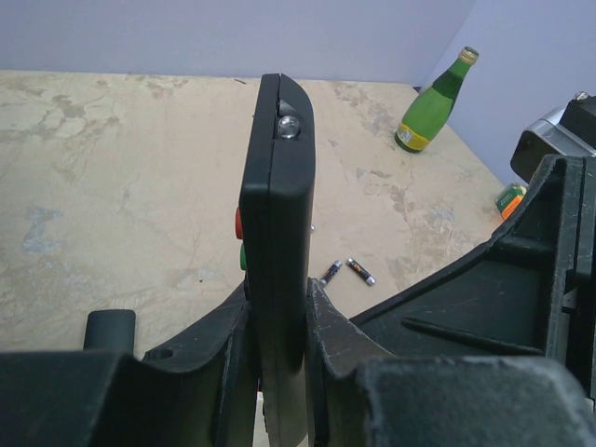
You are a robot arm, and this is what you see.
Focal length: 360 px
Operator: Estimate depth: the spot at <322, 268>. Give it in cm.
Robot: 44.0 centimetres
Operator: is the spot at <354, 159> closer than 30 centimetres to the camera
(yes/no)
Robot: no
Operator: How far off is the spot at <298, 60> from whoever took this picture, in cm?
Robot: 66.5 centimetres
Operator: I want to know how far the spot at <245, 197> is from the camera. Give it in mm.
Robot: 64 millimetres
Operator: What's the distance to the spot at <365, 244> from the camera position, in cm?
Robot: 48.8 centimetres
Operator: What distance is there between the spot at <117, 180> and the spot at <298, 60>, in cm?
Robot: 40.8 centimetres
